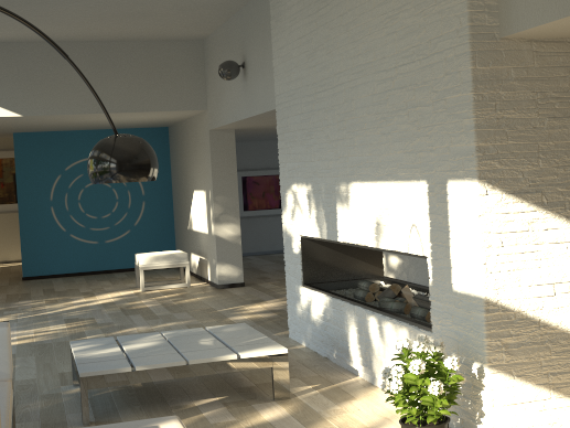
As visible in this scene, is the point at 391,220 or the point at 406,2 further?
the point at 391,220

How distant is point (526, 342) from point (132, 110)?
7957mm

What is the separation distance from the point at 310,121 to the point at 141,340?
77.5 inches

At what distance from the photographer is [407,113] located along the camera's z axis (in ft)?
17.5

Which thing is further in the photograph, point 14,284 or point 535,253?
point 14,284

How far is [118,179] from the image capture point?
12.8ft

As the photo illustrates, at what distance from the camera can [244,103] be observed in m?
10.0

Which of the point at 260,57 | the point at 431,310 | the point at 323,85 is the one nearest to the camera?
the point at 431,310

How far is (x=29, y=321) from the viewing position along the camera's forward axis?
10295 mm

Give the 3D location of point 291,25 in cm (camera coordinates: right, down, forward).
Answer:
(5, -144, 751)

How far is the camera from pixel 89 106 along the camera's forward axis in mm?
11673

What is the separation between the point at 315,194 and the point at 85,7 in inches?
141

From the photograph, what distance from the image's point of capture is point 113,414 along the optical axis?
5918 millimetres

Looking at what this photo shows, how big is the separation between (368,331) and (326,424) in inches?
40.0

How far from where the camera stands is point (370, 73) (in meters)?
5.86

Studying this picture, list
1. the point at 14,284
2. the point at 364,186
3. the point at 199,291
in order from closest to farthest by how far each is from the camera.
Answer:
the point at 364,186, the point at 199,291, the point at 14,284

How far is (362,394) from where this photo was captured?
5955 millimetres

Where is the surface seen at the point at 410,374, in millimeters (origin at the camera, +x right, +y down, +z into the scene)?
(582, 742, 4500)

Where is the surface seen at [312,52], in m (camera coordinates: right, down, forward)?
(0.20, -1.16, 7.00)

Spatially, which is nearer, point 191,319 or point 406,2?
point 406,2

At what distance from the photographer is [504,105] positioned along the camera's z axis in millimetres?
4584

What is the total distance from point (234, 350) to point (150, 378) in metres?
0.58

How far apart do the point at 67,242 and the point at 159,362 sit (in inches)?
376
